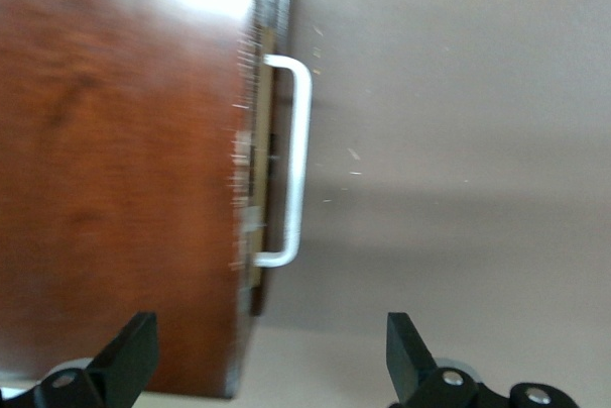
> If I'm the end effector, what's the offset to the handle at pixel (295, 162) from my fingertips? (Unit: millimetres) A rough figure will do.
right: 9; up: 59; forward: 174
